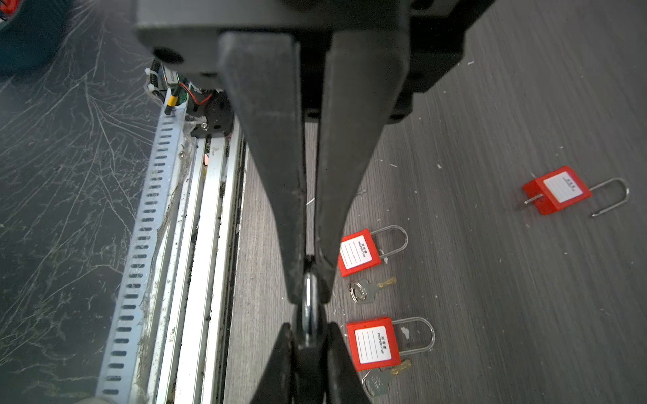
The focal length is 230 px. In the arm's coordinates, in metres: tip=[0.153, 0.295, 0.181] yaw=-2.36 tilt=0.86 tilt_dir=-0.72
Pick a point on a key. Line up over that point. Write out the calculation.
Key: pixel (376, 380)
Going straight down, the gripper lands at: (306, 333)
Gap right in the picture: about 0.057 m
Gap up in the picture: about -0.058 m
Picture right, in the arm's axes = (cos(yaw), sin(yaw)) = (cos(-2.36), sin(-2.36)) = (-0.710, -0.704)
Picture up, in the arm's axes = (-sin(yaw), cos(yaw)) = (0.704, -0.710)
Move = gap right * picture right + gap up * picture up = 0.057 * (-0.710, -0.704) + (-0.058) * (0.704, -0.710) = (-0.081, 0.001) m
Goal = tip + move = (0.153, 0.295) + (-0.081, 0.001) = (0.072, 0.296) m
Length of the move = sqrt((-0.081)^2 + 0.001^2) = 0.081 m
Lined up before the move (within 0.02 m)? 0.081 >= 0.02, so no
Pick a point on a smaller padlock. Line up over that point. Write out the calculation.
Smaller padlock: pixel (360, 257)
Going straight down, the gripper lands at: (306, 333)
Gap right in the picture: about 0.047 m
Gap up in the picture: about 0.053 m
Picture right, in the arm's axes = (cos(yaw), sin(yaw)) = (cos(-2.36), sin(-2.36)) = (-0.710, -0.704)
Picture up, in the arm's axes = (-sin(yaw), cos(yaw)) = (0.704, -0.710)
Move = gap right * picture right + gap up * picture up = 0.047 * (-0.710, -0.704) + 0.053 * (0.704, -0.710) = (0.004, -0.071) m
Goal = tip + move = (0.153, 0.295) + (0.004, -0.071) = (0.157, 0.224) m
Length of the move = sqrt(0.004^2 + (-0.071)^2) = 0.071 m
Lined up before the move (within 0.02 m)? 0.071 >= 0.02, so no
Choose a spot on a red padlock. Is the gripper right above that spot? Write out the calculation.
Red padlock: pixel (558, 190)
Going straight down, the gripper lands at: (306, 333)
Gap right in the picture: about 0.270 m
Gap up in the picture: about 0.118 m
Picture right, in the arm's axes = (cos(yaw), sin(yaw)) = (cos(-2.36), sin(-2.36)) = (-0.710, -0.704)
Picture up, in the arm's axes = (-sin(yaw), cos(yaw)) = (0.704, -0.710)
Move = gap right * picture right + gap up * picture up = 0.270 * (-0.710, -0.704) + 0.118 * (0.704, -0.710) = (-0.109, -0.274) m
Goal = tip + move = (0.153, 0.295) + (-0.109, -0.274) = (0.044, 0.021) m
Length of the move = sqrt((-0.109)^2 + (-0.274)^2) = 0.295 m
Lined up (within 0.02 m)? 0.295 >= 0.02, so no
